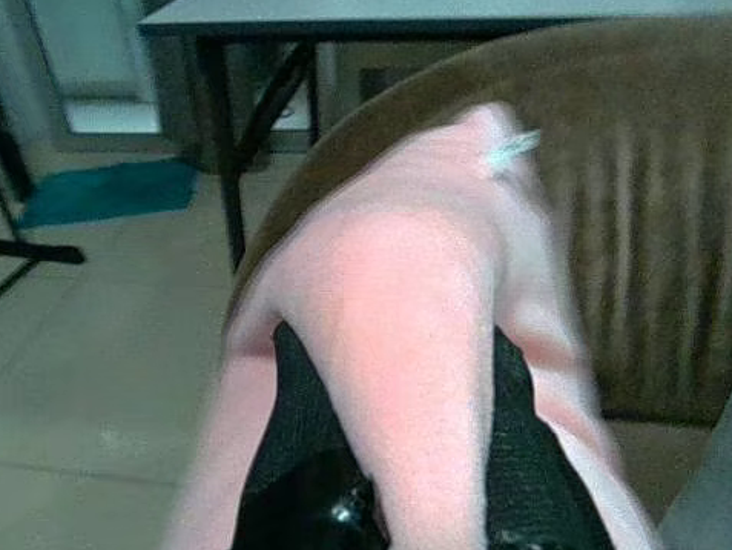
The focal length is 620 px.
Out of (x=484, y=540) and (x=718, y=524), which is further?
(x=718, y=524)

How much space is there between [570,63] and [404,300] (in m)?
0.565

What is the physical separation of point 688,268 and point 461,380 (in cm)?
57.1

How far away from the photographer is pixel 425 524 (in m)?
0.056

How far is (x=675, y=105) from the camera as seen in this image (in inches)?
21.61

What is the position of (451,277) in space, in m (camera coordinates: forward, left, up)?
(0.067, -0.009, 0.000)

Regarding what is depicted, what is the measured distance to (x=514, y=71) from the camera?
1.851 feet

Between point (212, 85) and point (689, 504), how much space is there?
2.292 ft

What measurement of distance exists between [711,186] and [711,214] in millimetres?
24

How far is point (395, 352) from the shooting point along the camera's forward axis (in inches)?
2.43

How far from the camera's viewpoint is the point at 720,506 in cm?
49.4

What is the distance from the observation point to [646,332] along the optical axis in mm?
575

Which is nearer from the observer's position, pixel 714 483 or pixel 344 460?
pixel 344 460

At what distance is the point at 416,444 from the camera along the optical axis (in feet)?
0.188

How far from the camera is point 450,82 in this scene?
0.564m

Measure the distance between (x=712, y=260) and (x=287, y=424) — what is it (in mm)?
586

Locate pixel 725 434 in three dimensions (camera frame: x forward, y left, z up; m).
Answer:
(0.509, -0.287, -0.127)

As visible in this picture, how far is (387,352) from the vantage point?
0.062m

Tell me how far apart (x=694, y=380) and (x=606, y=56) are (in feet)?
1.006

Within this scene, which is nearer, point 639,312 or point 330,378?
point 330,378

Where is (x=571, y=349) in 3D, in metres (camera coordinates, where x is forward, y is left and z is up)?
(0.137, -0.044, -0.016)
